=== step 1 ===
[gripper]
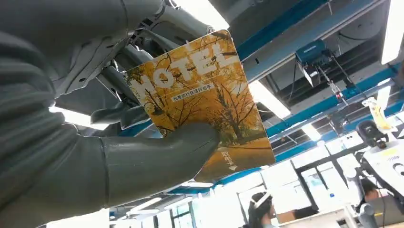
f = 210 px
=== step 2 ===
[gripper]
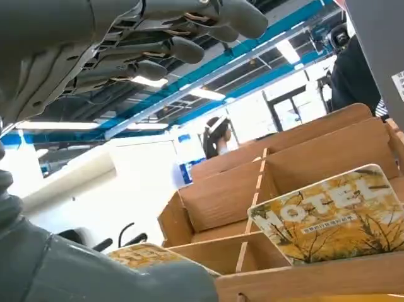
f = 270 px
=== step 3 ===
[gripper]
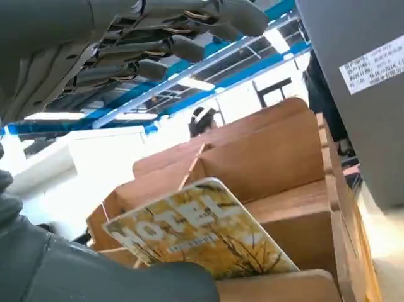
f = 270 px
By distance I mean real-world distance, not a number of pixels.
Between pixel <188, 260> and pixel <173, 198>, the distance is 0.03 metres.
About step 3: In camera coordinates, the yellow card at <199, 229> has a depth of 0.09 metres.
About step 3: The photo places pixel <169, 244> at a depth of 0.10 metres.
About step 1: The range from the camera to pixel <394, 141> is 1.54 metres.
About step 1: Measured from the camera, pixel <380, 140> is 1.63 metres away.
